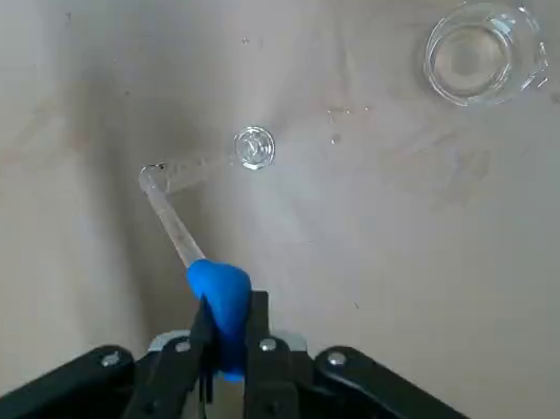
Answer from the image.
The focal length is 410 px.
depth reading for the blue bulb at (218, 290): 136 millimetres
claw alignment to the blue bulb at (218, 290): 5 millimetres left, 16 millimetres up
